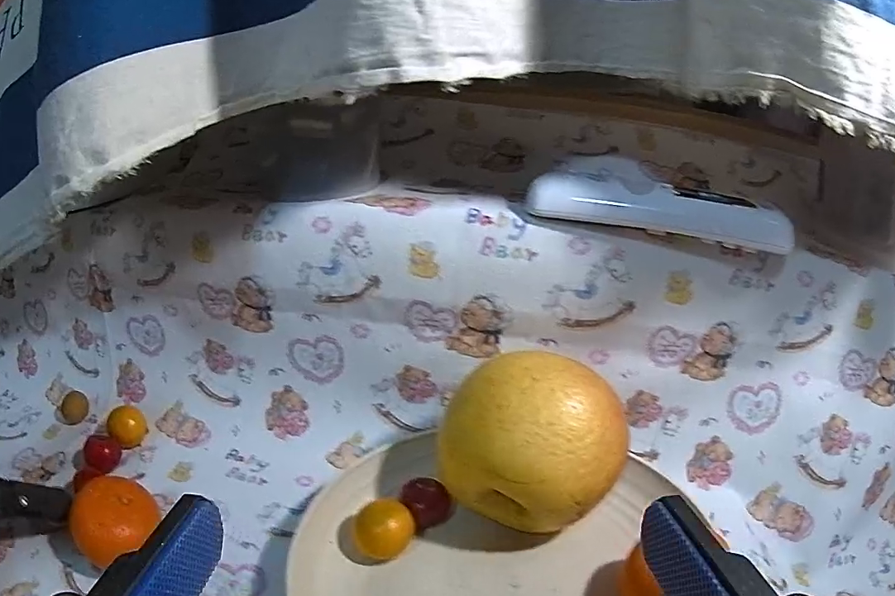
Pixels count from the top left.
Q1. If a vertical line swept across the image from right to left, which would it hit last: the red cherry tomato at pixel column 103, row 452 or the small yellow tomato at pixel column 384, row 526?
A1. the red cherry tomato

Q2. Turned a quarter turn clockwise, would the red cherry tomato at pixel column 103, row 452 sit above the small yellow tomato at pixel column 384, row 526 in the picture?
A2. yes

